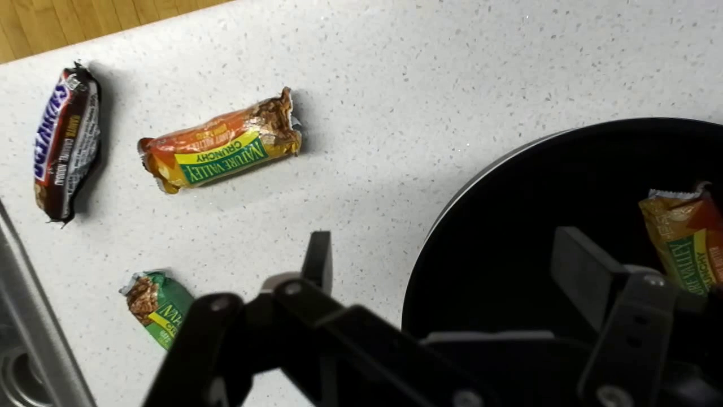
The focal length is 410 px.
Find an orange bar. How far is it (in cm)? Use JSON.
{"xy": [223, 141], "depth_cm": 29.0}
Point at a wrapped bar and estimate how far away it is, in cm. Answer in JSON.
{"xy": [682, 234], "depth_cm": 27.6}
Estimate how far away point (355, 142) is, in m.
0.309
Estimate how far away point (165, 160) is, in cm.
30.0
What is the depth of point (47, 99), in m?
0.323
